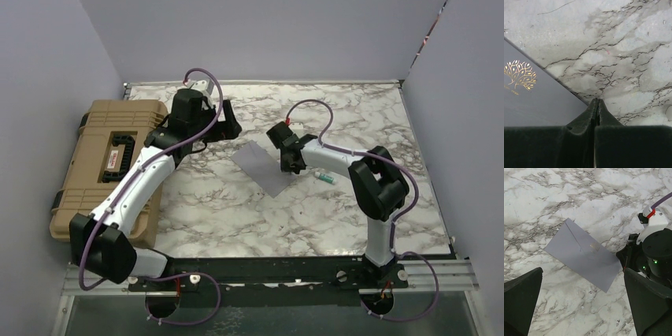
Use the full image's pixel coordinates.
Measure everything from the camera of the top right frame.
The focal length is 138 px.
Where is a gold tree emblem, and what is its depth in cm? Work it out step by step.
Pixel: (519, 74)
Endpoints: (513, 61), (527, 89)
Size in the image = √((527 - 513)² + (89 - 61)²) = 31 px
Actual size ≈ 3.1 cm
Distance = focal length × actual size / size in the image = 138 × 3.1 / 31 = 13.8 cm
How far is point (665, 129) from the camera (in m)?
0.033
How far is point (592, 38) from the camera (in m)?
0.132
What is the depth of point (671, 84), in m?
0.155
